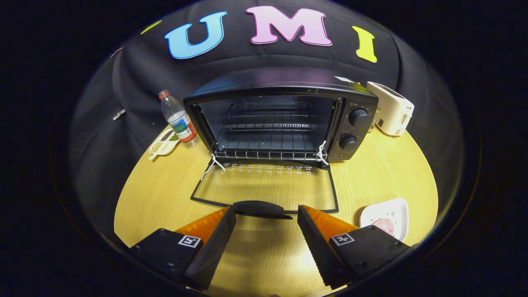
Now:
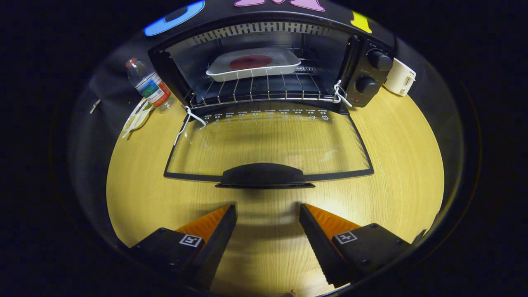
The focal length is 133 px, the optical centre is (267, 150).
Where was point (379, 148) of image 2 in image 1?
[355, 194]
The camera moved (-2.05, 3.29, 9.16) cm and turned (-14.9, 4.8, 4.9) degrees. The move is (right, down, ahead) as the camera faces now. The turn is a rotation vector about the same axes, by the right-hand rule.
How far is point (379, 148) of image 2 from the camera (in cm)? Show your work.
Same point in image 1: (355, 194)
Lens distortion: too large to triangulate
Depth by eye: about 17.2 cm
